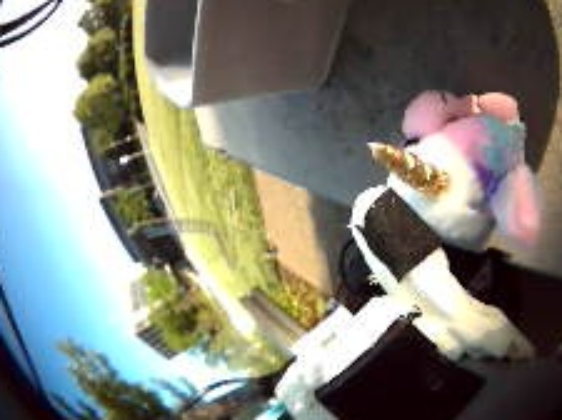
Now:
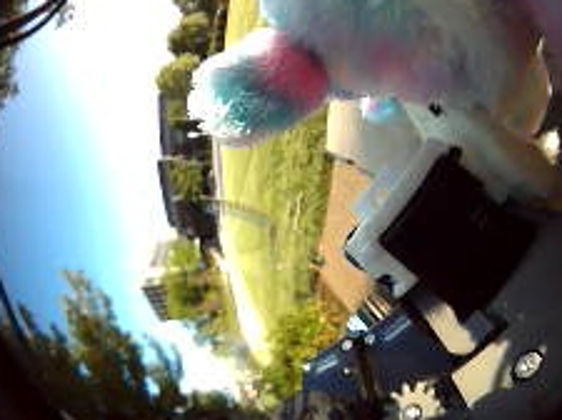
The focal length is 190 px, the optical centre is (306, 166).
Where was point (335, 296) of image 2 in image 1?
[300, 277]
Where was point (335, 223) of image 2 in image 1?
[271, 209]
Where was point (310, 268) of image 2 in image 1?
[268, 258]
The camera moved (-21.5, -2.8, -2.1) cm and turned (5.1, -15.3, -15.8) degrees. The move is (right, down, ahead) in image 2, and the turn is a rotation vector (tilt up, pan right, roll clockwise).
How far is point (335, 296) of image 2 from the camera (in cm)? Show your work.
Match in image 1: (300, 277)
Lens distortion: too large to triangulate
Depth ≈ 167.6 cm
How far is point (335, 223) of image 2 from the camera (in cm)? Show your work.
Match in image 1: (271, 209)
Lens distortion: small
Without the rotation = (271, 209) rotated by (-5.1, 15.3, 15.8) degrees = (309, 222)
Shift in x = 309 − 335 = -26 px
Pixels from centre = 309 − 306 = 3 px
Depth = (focal length × move right − pixels from centre × move ahead) / shift = (190 × (-21.5) − 3 × (-2.1)) / (-26) = (-4085 − (-6.3)) / (-26) = -4078.7 / (-26) = 156.9 cm
